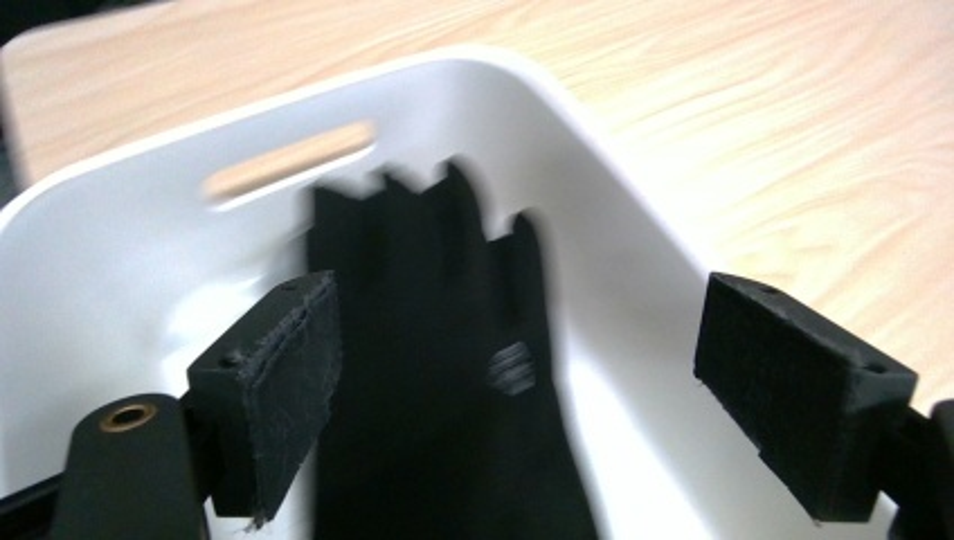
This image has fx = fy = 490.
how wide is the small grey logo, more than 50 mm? no
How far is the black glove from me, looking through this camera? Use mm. Roughly 192 mm.
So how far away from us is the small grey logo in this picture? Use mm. 209 mm or so.
